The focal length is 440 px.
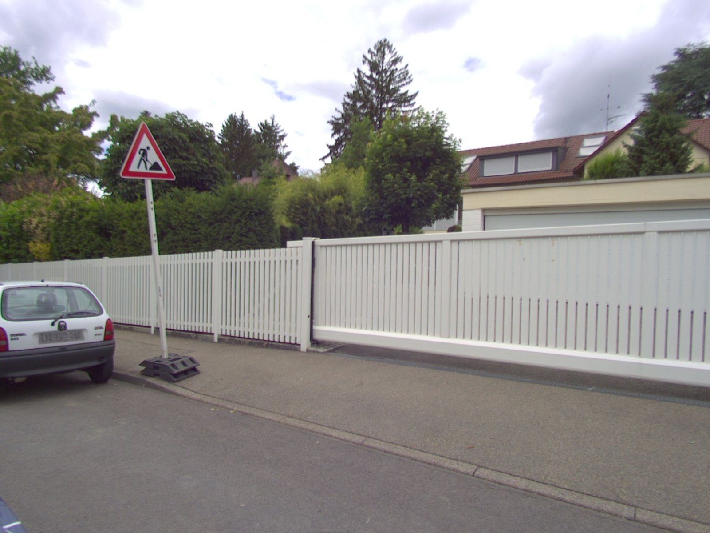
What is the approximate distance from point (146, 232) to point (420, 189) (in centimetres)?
922

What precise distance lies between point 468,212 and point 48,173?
19.7 meters

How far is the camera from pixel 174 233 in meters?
10.1

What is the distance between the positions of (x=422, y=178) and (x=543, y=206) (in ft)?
17.2

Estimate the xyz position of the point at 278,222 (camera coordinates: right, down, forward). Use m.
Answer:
(-1.59, -0.89, 9.11)

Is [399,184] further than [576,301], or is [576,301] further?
[399,184]

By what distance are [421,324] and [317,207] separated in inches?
1189

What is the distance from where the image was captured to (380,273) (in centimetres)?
633

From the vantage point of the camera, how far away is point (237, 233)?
27.9ft

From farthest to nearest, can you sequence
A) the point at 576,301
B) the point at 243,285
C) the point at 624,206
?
the point at 624,206
the point at 243,285
the point at 576,301

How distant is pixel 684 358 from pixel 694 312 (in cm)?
44

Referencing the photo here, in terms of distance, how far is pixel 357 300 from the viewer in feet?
21.5

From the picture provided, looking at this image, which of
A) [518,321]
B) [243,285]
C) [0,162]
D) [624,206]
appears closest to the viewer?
[518,321]

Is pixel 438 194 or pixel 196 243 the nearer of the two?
pixel 196 243

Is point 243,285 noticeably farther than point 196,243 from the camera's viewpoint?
No

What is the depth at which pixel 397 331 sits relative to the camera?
6.30 m

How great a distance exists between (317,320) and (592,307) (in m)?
3.78

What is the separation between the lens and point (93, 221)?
11.2m

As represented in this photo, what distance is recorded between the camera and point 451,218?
53.2 feet

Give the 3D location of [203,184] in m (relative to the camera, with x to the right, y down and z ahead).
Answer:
(-5.49, -2.89, 15.73)

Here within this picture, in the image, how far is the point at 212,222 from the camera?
8.91 metres

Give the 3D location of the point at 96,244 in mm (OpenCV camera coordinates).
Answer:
(-6719, -558, 11097)

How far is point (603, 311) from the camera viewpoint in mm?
4855
